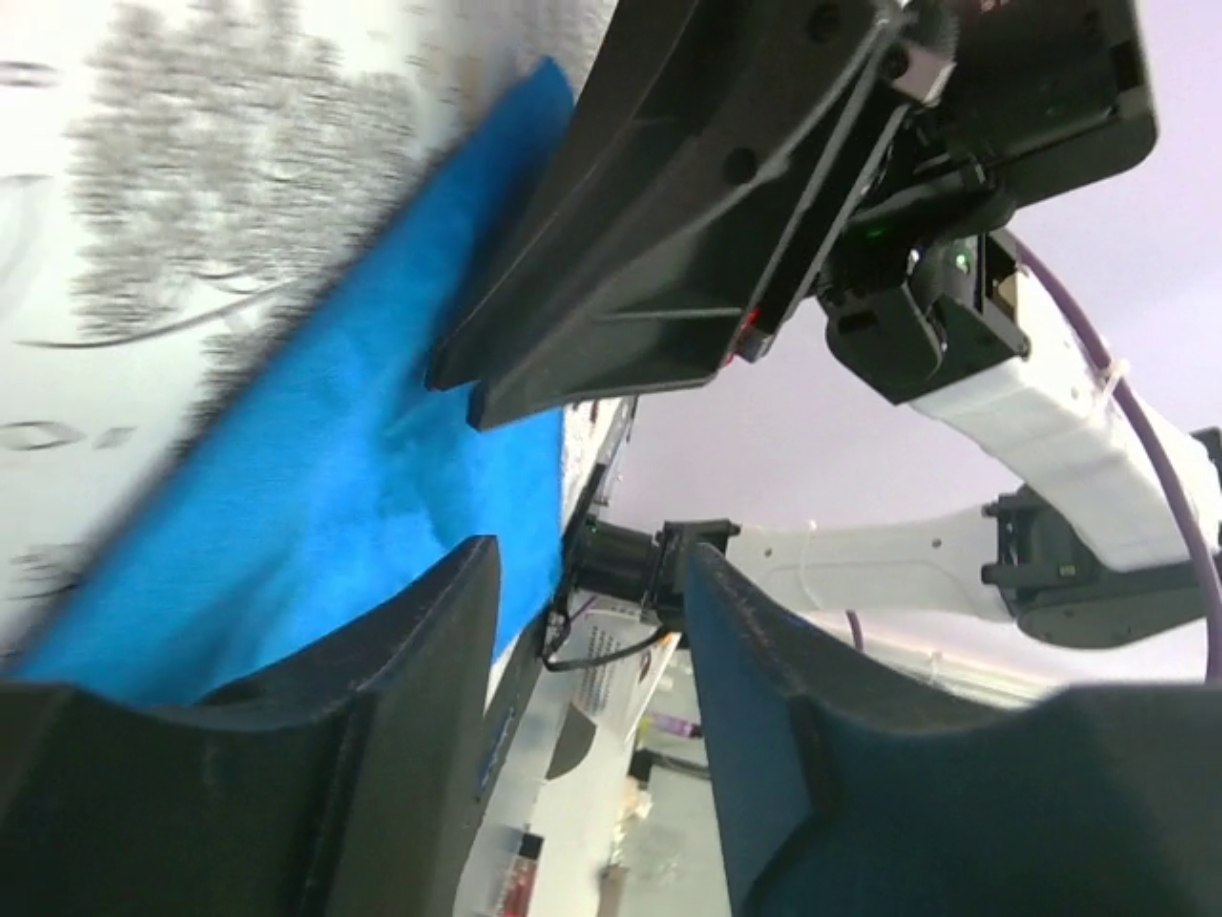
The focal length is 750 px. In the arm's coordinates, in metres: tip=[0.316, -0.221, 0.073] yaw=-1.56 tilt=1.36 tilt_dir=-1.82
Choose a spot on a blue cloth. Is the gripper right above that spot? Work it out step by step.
Blue cloth: pixel (340, 476)
Going straight down, the gripper lands at: (329, 497)
Gap right in the picture ≈ 0.005 m
Gap up in the picture ≈ -0.001 m
Picture right, in the arm's axes = (cos(yaw), sin(yaw)) = (cos(-1.56), sin(-1.56)) = (0.011, -1.000)
Picture up, in the arm's axes = (-sin(yaw), cos(yaw)) = (1.000, 0.011)
Move = gap right × picture right + gap up × picture up = 0.005 × (0.011, -1.000) + (-0.001) × (1.000, 0.011) = (-0.001, -0.005) m
Goal = tip + move = (0.316, -0.221) + (-0.001, -0.005) = (0.315, -0.226) m
Distance to move = √((-0.001)² + (-0.005)²) = 0.005 m
Lined up (within 0.02 m)? 0.005 < 0.02, so yes
